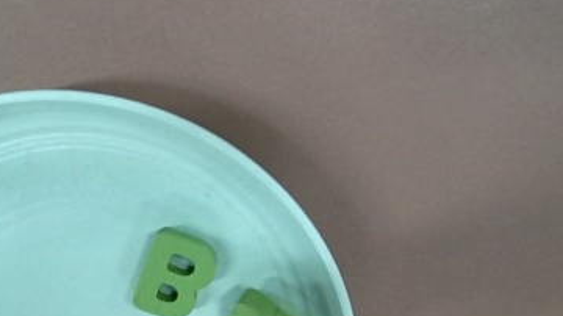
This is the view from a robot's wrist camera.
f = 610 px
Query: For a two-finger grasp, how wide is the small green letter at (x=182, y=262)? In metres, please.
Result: 0.022 m
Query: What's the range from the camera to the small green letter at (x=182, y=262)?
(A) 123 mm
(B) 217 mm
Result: B
